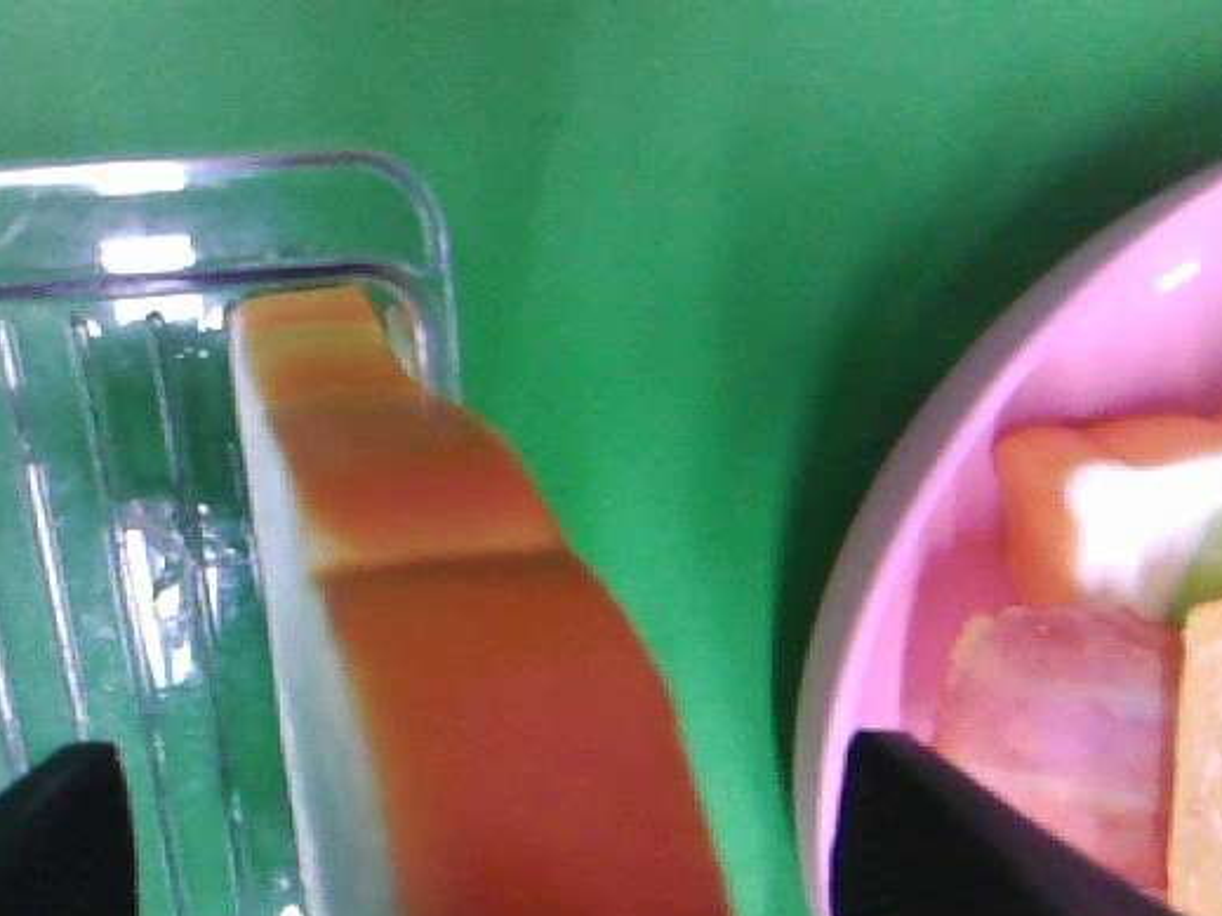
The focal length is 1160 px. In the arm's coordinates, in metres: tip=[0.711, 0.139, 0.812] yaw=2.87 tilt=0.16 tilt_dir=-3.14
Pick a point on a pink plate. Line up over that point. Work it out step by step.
Pink plate: at (1126, 328)
Spot straight below the gripper: (400, 559)
Error right in the image ≈ 0.114 m
Error up in the image ≈ 0.040 m
Image right, in the arm's axes = (cos(yaw), sin(yaw)) = (cos(2.87), sin(2.87)) = (-0.963, 0.268)
Image up, in the arm's axes = (-sin(yaw), cos(yaw)) = (-0.268, -0.963)
Move = error right * image right + error up * image up = 0.114 * (-0.963, 0.268) + 0.040 * (-0.268, -0.963) = (-0.121, -0.008) m
New position = tip + move = (0.711, 0.139) + (-0.121, -0.008) = (0.590, 0.131) m
Distance to move = sqrt((-0.121)^2 + (-0.008)^2) = 0.121 m
Already lined up (within 0.02 m)? 0.121 >= 0.02, so no
